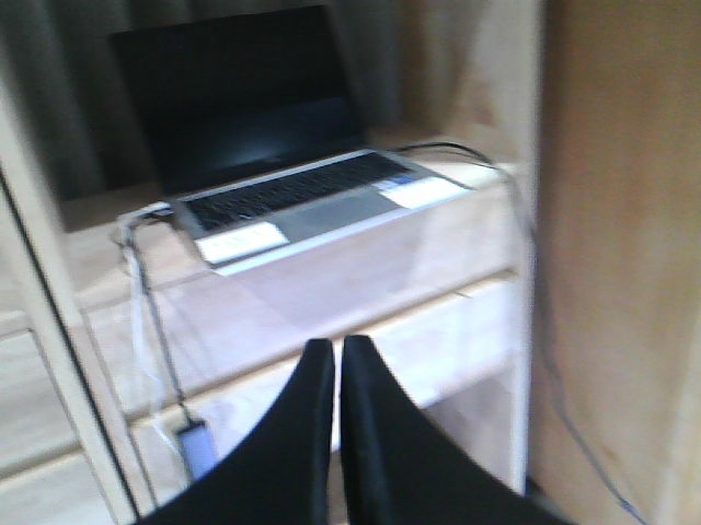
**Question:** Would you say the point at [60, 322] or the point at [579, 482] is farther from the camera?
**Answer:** point at [579, 482]

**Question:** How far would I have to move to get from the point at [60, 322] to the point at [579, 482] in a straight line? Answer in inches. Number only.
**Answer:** 38.5

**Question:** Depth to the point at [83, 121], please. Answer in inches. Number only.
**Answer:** 30.9

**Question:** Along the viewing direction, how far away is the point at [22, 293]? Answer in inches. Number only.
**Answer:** 19.4

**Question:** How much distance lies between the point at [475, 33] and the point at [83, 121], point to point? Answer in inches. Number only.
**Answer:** 22.2

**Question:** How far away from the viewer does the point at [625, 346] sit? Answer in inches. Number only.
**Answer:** 33.2

